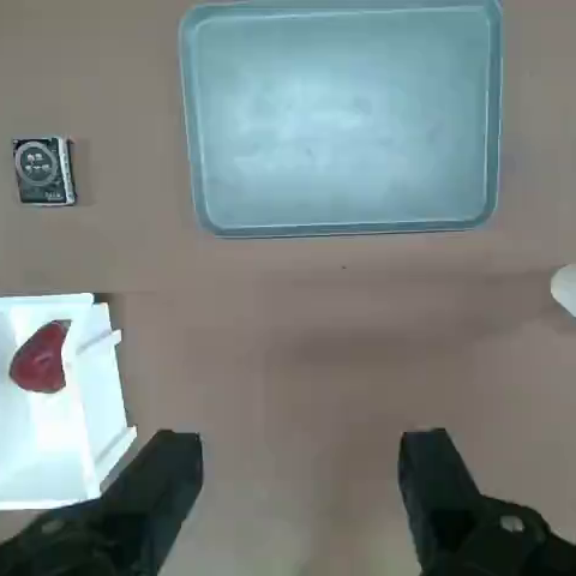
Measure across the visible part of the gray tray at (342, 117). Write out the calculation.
True size ~ 35.4 cm
Opposite edges: (186, 118), (499, 118)
Size in the image = 499 - 186 = 313 px
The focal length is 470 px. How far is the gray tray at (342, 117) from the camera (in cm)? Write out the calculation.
Depth = focal length * true size / size in the image = 470 * 35.4 / 313 = 53.2 cm
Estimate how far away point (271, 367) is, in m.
0.59
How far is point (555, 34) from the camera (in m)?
0.50
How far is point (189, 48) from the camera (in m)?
0.51
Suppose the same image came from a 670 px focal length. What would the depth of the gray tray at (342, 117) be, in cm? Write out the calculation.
Depth = focal length * true size / size in the image = 670 * 35.4 / 313 = 75.8 cm
